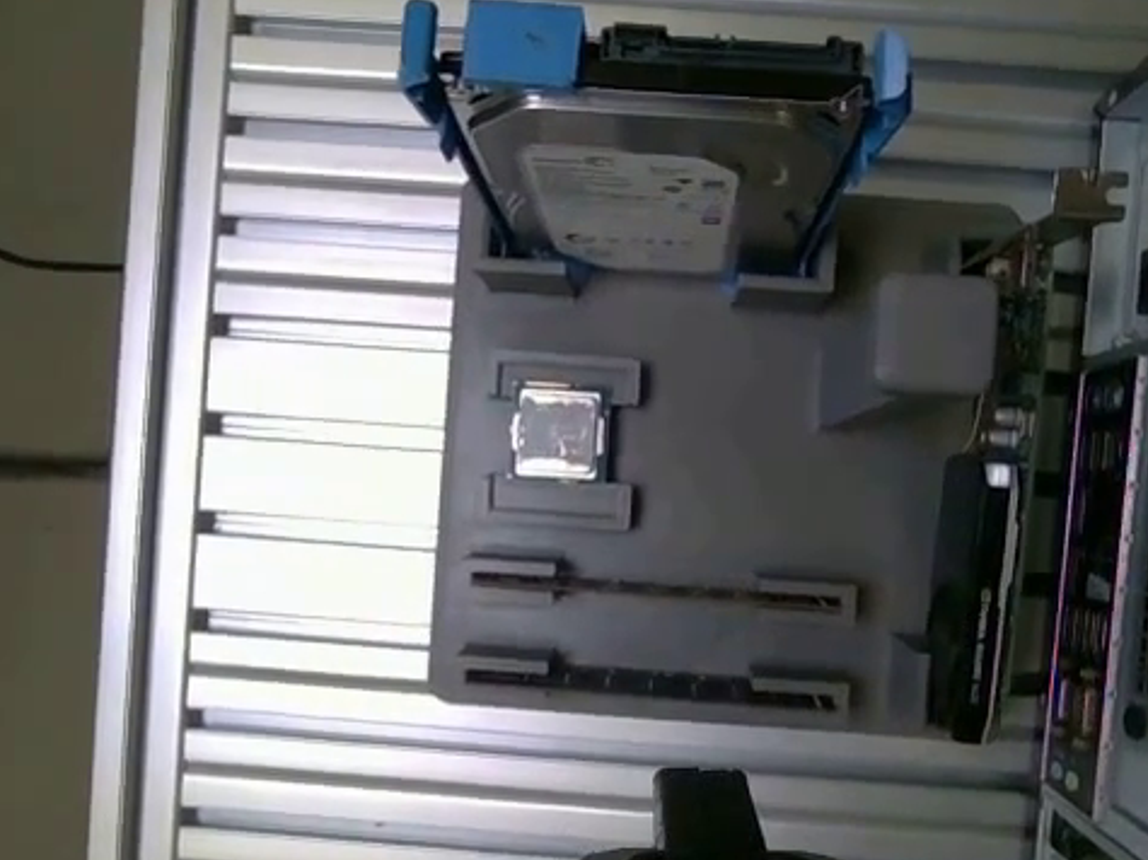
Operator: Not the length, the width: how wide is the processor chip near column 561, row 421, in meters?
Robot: 0.035
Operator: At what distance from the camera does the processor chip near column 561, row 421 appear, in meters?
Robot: 0.356
